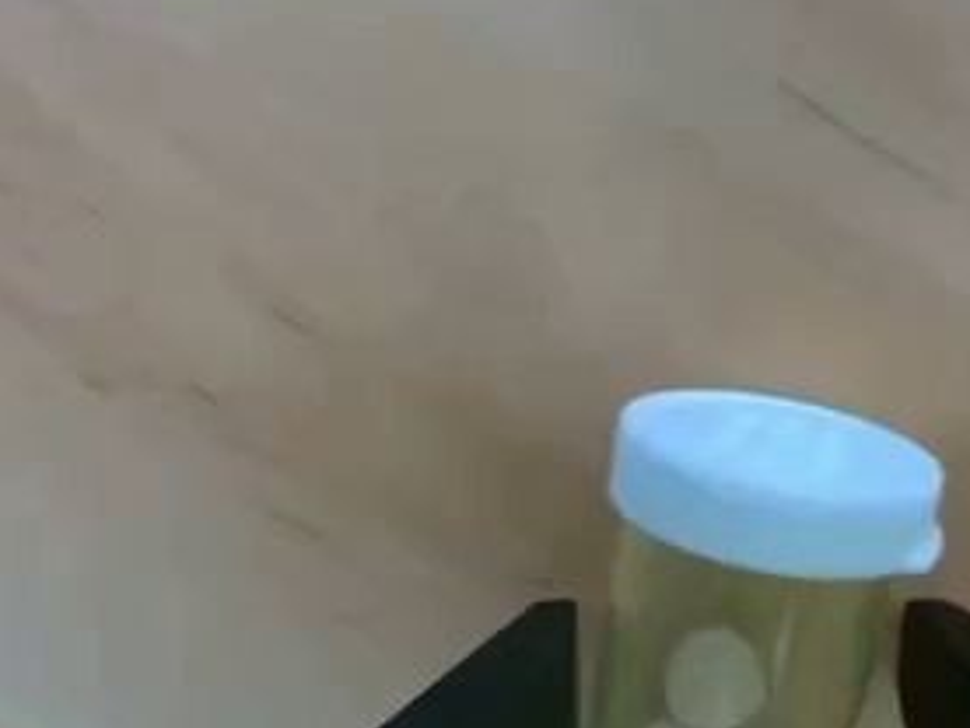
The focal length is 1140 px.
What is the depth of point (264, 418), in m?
0.109
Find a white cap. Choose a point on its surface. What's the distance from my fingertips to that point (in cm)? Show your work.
Where the fingertips would meet: pixel (768, 660), depth ≈ 10.9 cm
White cap: pixel (761, 481), depth ≈ 9.3 cm
Forward = object depth − fingertip depth = 9.3 − 10.9 = -1.6 cm
Right of the fingertips ≈ -0.2 cm
Down from the fingertips ≈ -1.7 cm
Straight-line distance = √(forward² + right² + down²) = √((-1.6)² + (-0.2)² + (-1.7)²) = 2.3 cm
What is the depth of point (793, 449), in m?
0.098
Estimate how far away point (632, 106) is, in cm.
9.8
